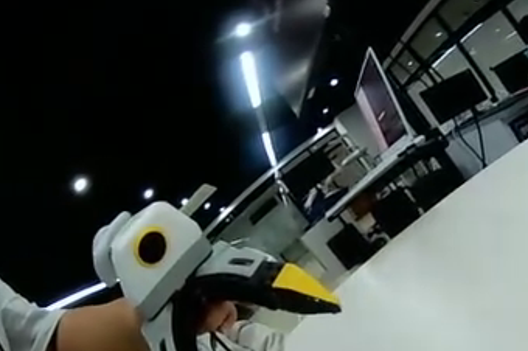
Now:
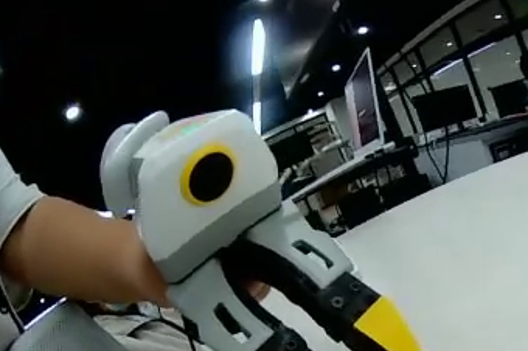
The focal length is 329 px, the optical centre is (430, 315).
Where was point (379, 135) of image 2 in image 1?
[407, 131]
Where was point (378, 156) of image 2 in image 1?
[410, 152]
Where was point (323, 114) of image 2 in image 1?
[333, 129]
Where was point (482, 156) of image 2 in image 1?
[505, 135]
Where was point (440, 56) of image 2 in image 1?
[433, 48]
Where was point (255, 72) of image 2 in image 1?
[256, 103]
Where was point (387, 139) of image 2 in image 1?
[416, 132]
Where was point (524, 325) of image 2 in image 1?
out of view
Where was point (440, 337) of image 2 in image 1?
out of view
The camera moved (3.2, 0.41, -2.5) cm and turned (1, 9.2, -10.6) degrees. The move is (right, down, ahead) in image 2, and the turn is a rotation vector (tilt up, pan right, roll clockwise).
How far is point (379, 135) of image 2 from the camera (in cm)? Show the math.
Same point in image 1: (407, 131)
Lens distortion: too large to triangulate
Depth by eye ≈ 64.7 cm
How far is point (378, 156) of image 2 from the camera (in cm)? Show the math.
Same point in image 1: (410, 152)
Lens distortion: too large to triangulate
Depth by eye ≈ 64.6 cm
